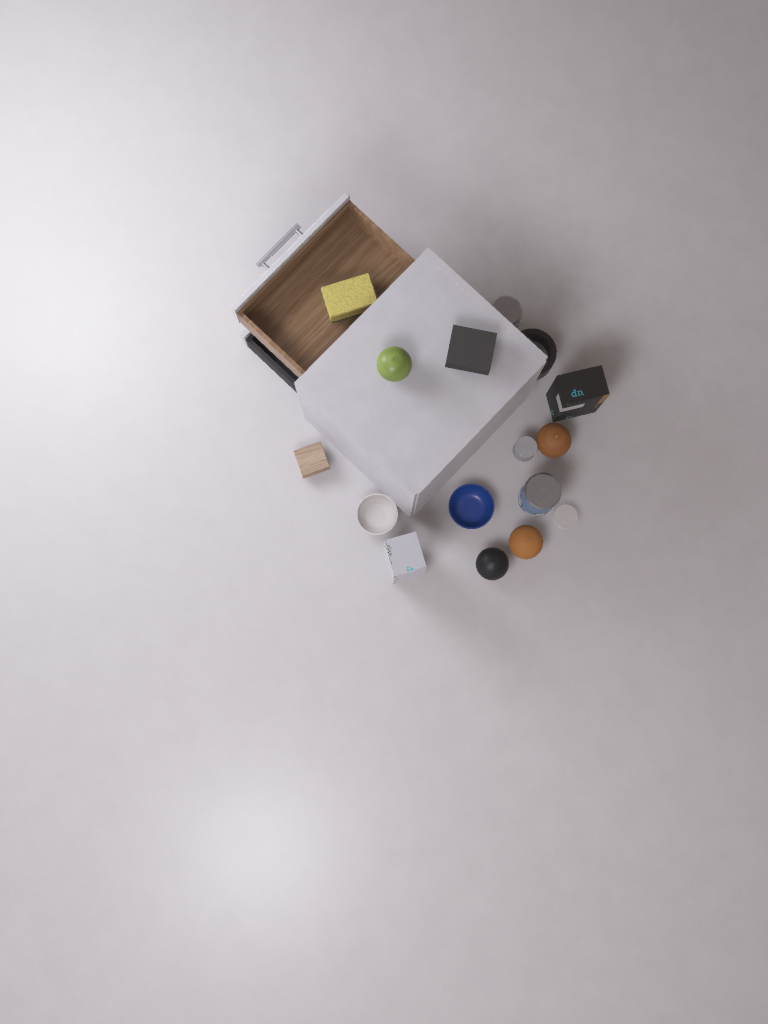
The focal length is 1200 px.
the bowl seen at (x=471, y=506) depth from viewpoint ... 2.5 meters.
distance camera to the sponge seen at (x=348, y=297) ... 2.3 meters.
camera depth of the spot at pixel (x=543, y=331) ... 2.5 meters.
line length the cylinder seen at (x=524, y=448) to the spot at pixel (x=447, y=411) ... 0.3 meters.
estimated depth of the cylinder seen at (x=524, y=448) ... 2.4 meters.
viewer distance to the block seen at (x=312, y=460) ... 2.4 meters.
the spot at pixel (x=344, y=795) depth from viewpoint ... 2.4 meters.
